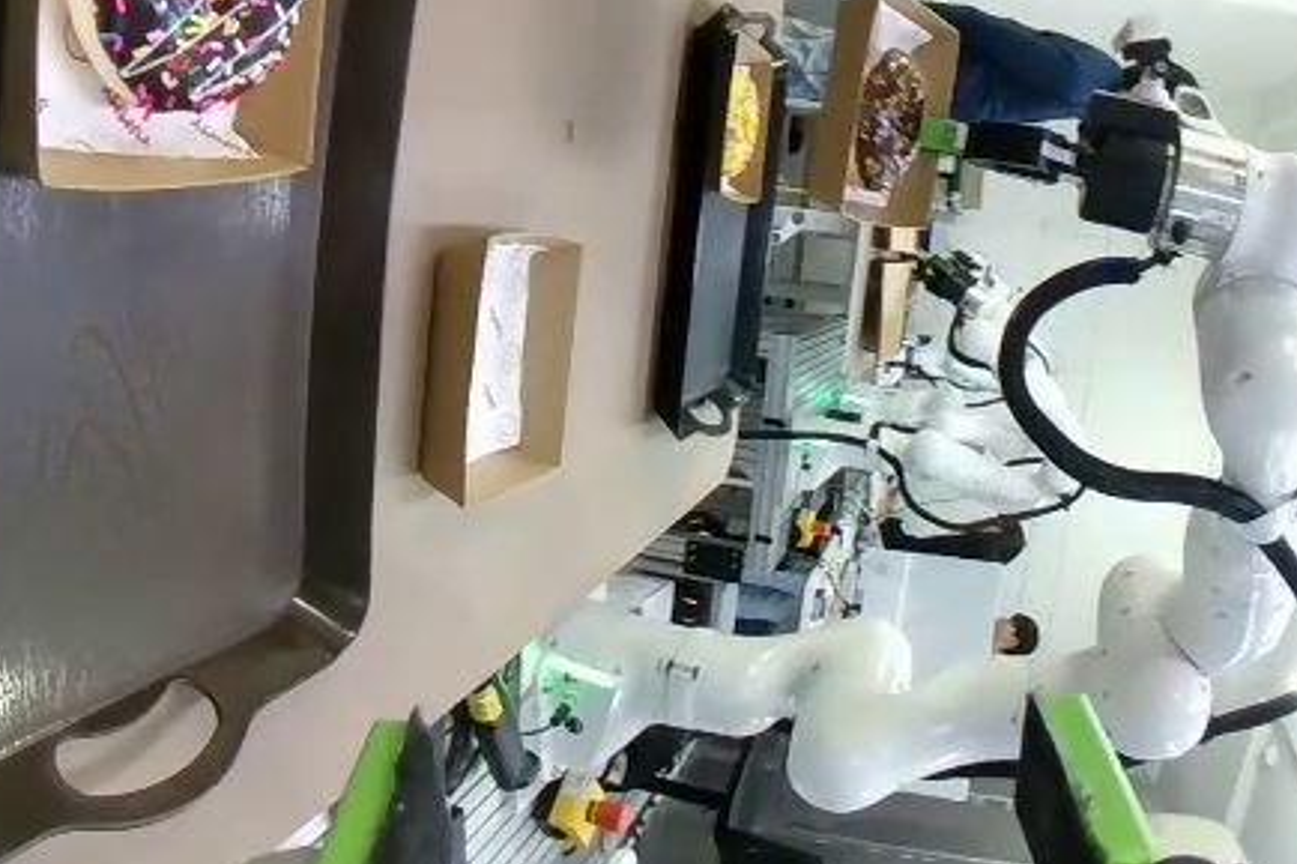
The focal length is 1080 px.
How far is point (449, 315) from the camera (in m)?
0.555
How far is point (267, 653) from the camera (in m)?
0.422
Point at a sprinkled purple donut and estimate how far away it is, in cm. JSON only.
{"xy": [186, 43], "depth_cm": 27.5}
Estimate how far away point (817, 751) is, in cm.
108.5
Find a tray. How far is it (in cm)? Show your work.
Location: (718, 237)
Edges: (694, 433), (745, 15)
Apparent span = sqrt((745 - 694)**2 + (433 - 15)**2) = 421 px
Physical span ~ 39.7 cm
Distance from the camera = focal length * physical span / apparent span = 1080 * 39.7 / 421 = 101.8 cm
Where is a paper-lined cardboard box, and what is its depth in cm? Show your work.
Location: (524, 402)
Edges: (487, 499), (512, 231)
Apparent span = sqrt((512 - 487)**2 + (499 - 231)**2) = 269 px
Physical span ~ 15.6 cm
Distance from the camera = focal length * physical span / apparent span = 1080 * 15.6 / 269 = 62.6 cm
